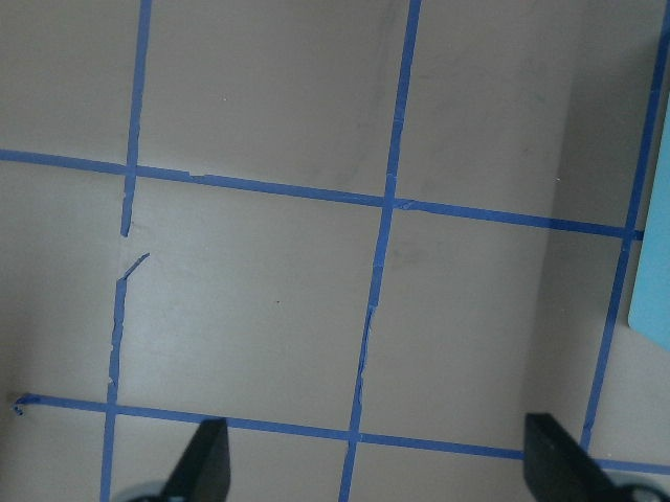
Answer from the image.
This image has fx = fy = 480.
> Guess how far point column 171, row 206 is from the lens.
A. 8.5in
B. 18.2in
B. 18.2in
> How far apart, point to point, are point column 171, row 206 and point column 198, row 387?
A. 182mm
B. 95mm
A. 182mm
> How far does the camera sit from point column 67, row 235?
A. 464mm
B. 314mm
A. 464mm
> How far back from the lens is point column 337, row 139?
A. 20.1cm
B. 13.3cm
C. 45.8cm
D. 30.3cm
C. 45.8cm
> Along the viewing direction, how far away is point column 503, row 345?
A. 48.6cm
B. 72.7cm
A. 48.6cm
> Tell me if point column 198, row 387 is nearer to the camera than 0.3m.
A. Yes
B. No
B. No
